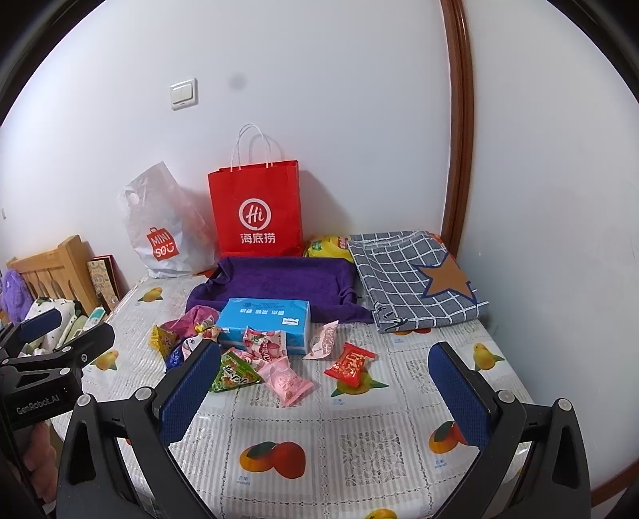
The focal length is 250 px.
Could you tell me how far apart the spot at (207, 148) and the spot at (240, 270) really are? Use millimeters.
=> 369 mm
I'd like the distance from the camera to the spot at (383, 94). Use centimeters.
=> 53.5 cm
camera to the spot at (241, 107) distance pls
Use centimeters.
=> 53.3 cm
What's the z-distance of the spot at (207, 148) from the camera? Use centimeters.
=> 58.2 cm
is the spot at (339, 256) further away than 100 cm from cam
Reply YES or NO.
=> NO
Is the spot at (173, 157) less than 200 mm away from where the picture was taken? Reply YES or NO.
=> NO
